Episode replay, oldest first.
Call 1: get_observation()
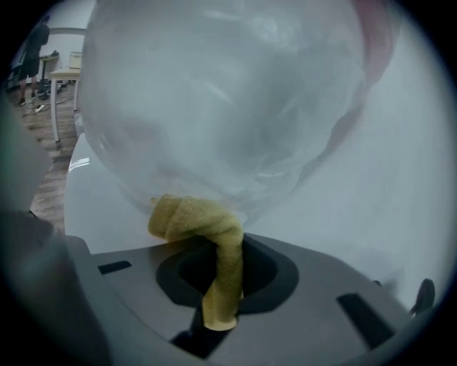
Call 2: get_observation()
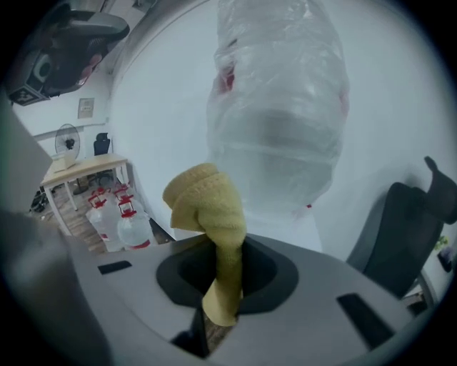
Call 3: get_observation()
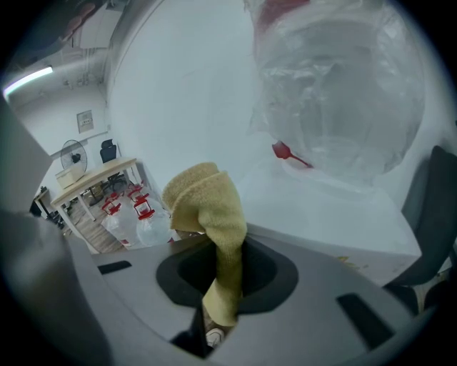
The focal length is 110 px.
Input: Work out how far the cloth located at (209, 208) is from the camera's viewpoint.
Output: ~8.3cm
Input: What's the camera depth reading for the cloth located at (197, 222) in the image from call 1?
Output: ~8.4cm
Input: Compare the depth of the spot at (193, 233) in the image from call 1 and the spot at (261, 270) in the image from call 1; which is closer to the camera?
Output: the spot at (261, 270) in the image from call 1
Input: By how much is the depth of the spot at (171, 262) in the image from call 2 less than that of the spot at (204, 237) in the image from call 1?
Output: 3.4cm
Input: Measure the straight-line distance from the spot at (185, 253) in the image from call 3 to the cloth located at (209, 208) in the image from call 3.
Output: ~3.8cm
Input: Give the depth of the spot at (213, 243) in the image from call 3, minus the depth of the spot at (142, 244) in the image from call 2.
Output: -52.7cm
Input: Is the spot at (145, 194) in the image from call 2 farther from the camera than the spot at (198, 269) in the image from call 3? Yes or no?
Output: yes
